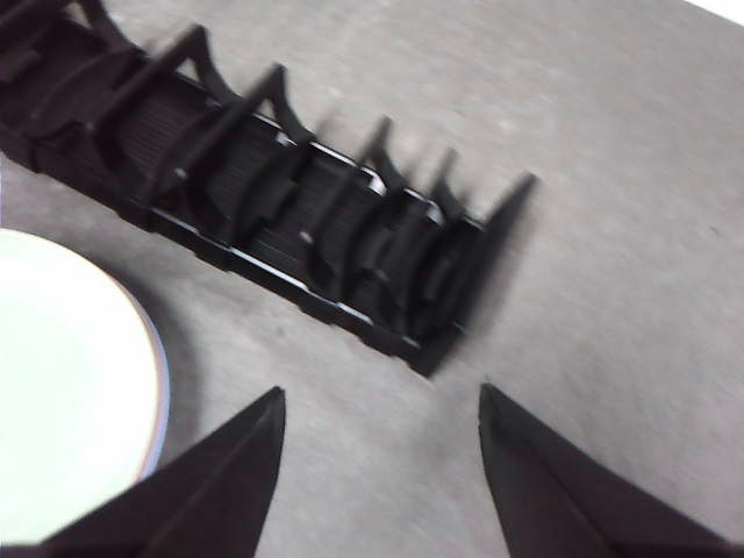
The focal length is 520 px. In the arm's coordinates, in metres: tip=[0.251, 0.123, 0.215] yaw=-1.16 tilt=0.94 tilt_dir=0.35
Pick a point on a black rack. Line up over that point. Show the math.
Black rack: at (378, 258)
Spot straight below the gripper: (347, 523)
Error right in the image ≈ 0.011 m
Error up in the image ≈ 0.156 m
Image right, in the arm's axes = (cos(yaw), sin(yaw)) = (cos(-1.16), sin(-1.16)) = (0.399, -0.917)
Image up, in the arm's axes = (-sin(yaw), cos(yaw)) = (0.917, 0.399)
Move = error right * image right + error up * image up = 0.011 * (0.399, -0.917) + 0.156 * (0.917, 0.399) = (0.147, 0.052) m
New position = tip + move = (0.251, 0.123) + (0.147, 0.052) = (0.398, 0.175) m
Length of the move = sqrt(0.147^2 + 0.052^2) = 0.156 m
Lined up to begin with (within 0.02 m)? 0.156 >= 0.02, so no
